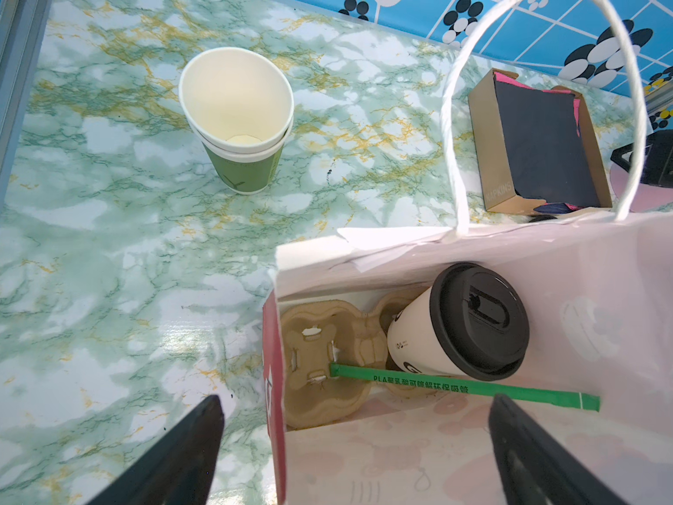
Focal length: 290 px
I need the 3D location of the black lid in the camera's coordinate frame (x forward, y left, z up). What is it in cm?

(22.3, -9.7, -4.7)

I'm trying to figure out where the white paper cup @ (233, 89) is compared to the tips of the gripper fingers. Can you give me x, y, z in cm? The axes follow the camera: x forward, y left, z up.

(17.8, 11.0, 18.7)

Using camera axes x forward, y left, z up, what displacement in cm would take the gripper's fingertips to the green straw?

(10.8, -15.0, -5.0)

